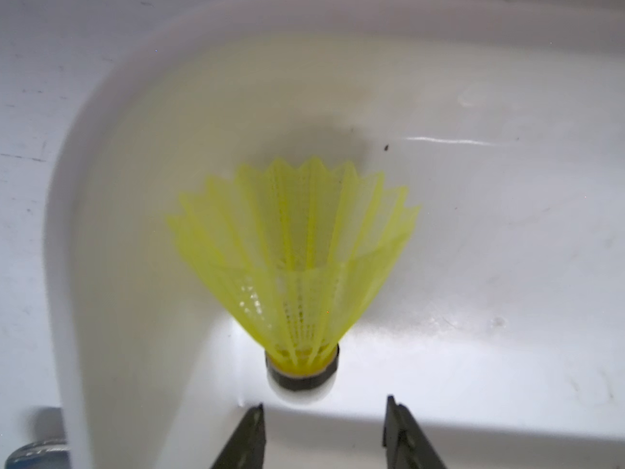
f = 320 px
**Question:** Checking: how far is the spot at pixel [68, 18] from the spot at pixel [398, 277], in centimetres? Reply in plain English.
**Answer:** 14.0 centimeters or so.

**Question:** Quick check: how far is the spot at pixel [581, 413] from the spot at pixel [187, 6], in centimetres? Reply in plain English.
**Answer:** I'd say 20.8 centimeters.

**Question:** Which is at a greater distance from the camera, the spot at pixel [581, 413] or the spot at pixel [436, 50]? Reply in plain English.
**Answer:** I think the spot at pixel [581, 413].

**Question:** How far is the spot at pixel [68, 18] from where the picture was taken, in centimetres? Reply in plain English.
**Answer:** Estimated at 11.1 centimeters.

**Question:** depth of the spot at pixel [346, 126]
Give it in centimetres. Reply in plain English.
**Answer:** Approximately 10.9 centimeters.

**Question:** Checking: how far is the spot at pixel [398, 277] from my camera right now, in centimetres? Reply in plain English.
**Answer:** I'd estimate 12.1 centimeters.

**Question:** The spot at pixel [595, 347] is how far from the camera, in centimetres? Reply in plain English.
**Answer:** Approximately 12.0 centimeters.

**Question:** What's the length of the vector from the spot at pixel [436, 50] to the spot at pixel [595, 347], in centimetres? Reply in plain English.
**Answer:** The distance is about 12.1 centimeters.

